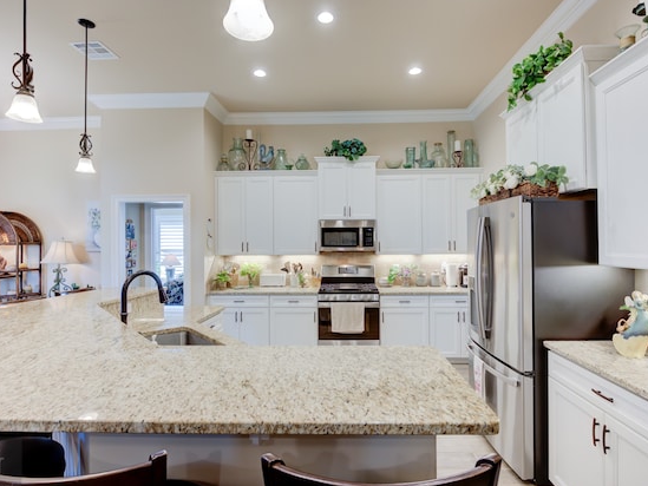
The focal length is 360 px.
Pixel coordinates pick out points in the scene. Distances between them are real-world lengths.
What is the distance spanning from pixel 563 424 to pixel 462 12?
290cm

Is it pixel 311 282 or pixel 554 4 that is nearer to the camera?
pixel 554 4

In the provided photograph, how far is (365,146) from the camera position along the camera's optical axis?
480cm

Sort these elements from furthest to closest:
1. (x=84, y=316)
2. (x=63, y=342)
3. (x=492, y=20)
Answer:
(x=492, y=20)
(x=84, y=316)
(x=63, y=342)

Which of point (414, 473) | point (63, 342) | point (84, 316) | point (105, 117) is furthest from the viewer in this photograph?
point (105, 117)

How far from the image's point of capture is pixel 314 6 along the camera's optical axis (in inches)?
107

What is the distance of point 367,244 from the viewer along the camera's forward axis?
4636 millimetres

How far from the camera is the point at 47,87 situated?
4.16 m

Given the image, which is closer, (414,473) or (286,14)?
(414,473)

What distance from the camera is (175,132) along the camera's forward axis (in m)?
4.41

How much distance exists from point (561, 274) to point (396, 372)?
1514 mm

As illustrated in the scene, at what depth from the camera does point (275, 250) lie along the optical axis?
4740mm

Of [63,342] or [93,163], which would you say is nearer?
[63,342]

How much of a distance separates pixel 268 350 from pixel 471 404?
2.71ft

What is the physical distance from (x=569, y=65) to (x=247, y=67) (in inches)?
110

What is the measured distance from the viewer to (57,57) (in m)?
3.49

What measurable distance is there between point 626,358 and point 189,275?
4.02 meters

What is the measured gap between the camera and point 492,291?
2.53 m

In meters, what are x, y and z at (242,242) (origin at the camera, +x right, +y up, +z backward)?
(-1.05, 0.01, -4.75)

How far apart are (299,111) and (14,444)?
177 inches

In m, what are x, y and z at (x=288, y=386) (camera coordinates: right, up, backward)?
(-0.11, -0.44, -1.13)

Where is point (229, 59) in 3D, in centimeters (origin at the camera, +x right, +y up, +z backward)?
(-90, 176, -351)

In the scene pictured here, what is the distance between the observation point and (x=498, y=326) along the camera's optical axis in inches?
96.6
